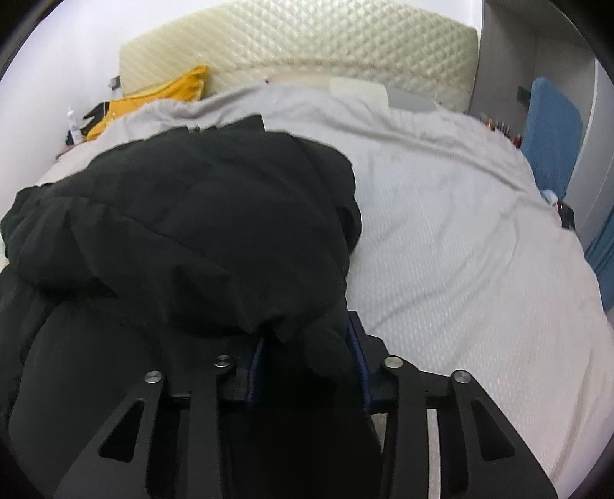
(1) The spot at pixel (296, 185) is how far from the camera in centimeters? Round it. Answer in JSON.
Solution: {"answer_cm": 11}
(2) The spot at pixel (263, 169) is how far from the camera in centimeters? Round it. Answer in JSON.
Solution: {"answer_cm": 11}
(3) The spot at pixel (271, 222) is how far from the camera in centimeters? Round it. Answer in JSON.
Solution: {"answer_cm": 10}
